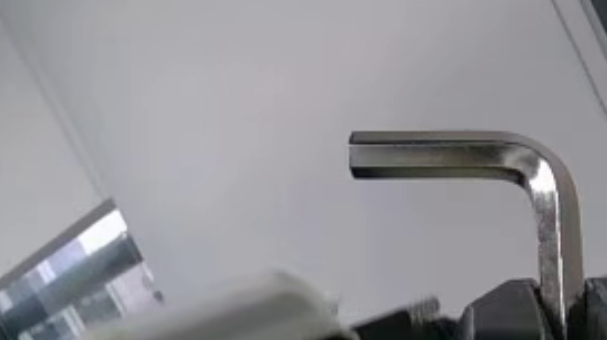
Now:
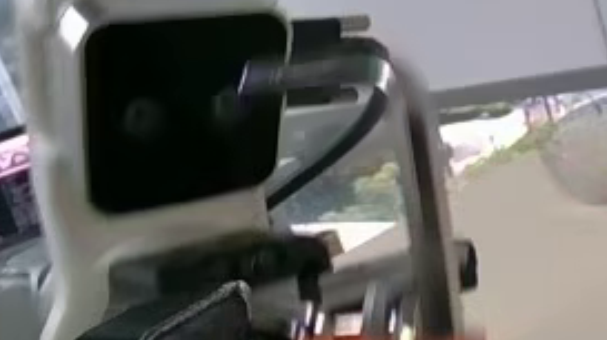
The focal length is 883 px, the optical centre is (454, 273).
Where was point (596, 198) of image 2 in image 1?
out of view
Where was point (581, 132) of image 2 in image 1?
out of view
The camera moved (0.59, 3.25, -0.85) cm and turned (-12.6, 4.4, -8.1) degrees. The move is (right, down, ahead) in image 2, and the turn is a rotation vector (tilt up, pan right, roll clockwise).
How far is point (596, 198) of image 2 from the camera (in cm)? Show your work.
Match in image 1: out of view, so can't triangulate
Estimated depth: about 67.4 cm
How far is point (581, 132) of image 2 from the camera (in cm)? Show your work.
Match in image 1: out of view, so can't triangulate
Estimated depth: about 69.8 cm
